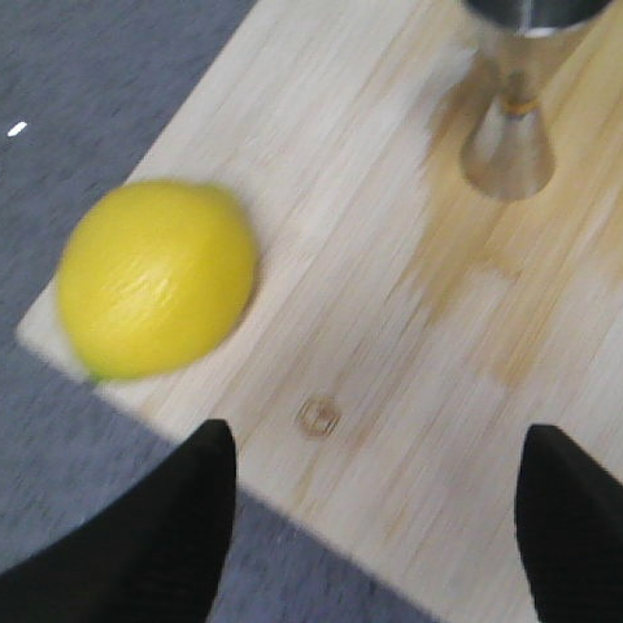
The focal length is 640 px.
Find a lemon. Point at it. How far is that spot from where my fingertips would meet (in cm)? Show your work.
Where the fingertips would meet: pixel (378, 467), depth ~ 11.6 cm
Lemon: pixel (156, 269), depth ~ 21.7 cm
Ahead = object depth - fingertip depth = 21.7 - 11.6 = 10.1 cm
Right of the fingertips ~ -7.6 cm
Down from the fingertips ~ -3.8 cm
Total distance = sqrt(ahead**2 + right**2 + down**2) = sqrt(10.1**2 + (-7.6)**2 + (-3.8)**2) = 13.2 cm
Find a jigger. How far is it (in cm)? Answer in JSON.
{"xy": [528, 38], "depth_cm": 17.0}
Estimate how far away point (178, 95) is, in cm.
32.9
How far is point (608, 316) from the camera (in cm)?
25.8
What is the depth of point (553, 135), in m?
0.283
